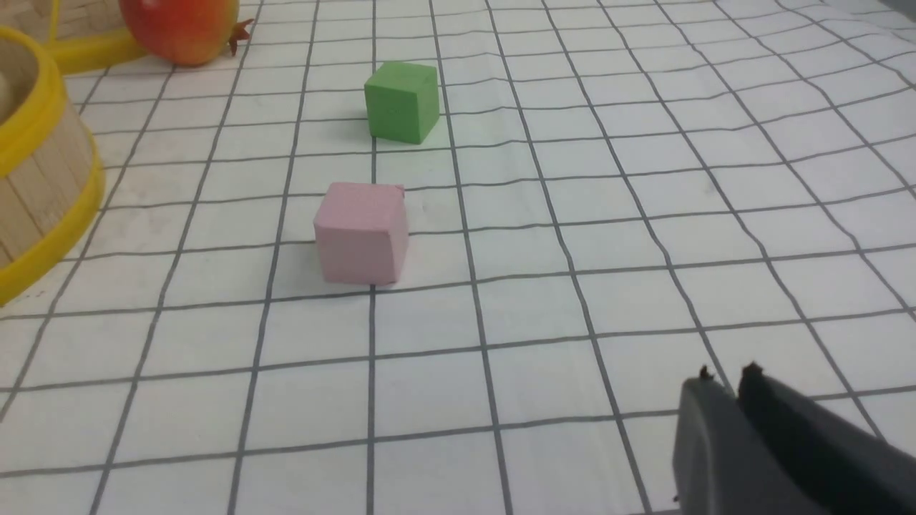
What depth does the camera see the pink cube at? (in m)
about 0.284 m

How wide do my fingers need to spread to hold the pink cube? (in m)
about 0.044 m

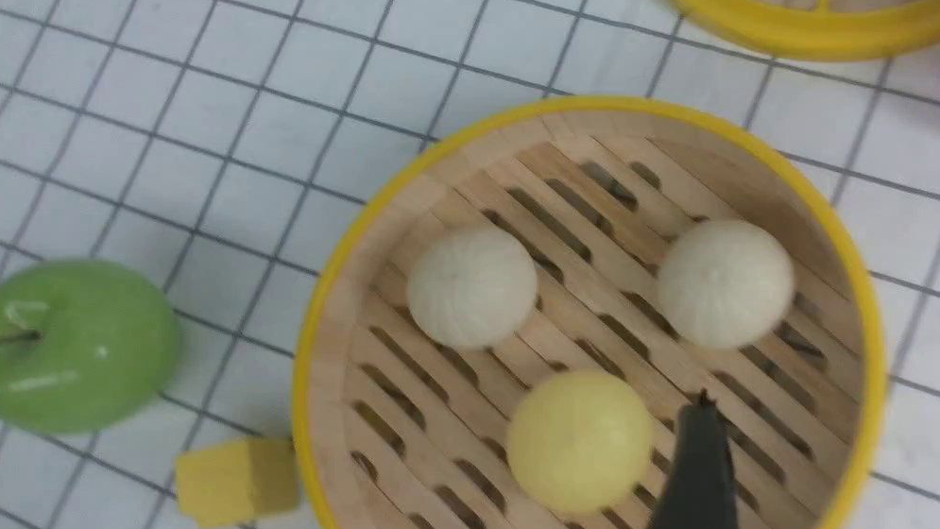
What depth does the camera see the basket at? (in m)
about 0.312 m

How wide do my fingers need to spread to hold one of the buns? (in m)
about 0.051 m

